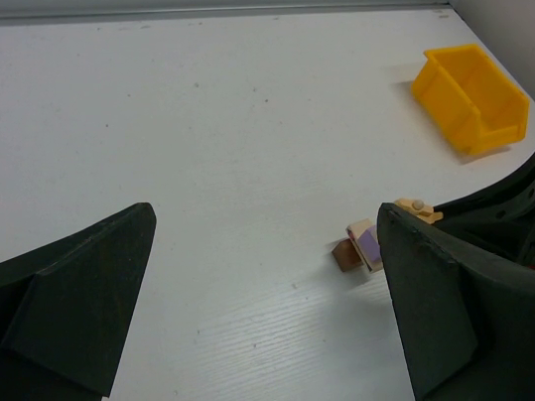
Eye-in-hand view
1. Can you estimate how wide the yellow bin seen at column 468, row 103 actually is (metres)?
~0.137 metres.
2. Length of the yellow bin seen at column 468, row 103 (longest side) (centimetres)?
~19.5 centimetres.
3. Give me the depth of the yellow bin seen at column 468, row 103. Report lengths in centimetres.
~56.8 centimetres.
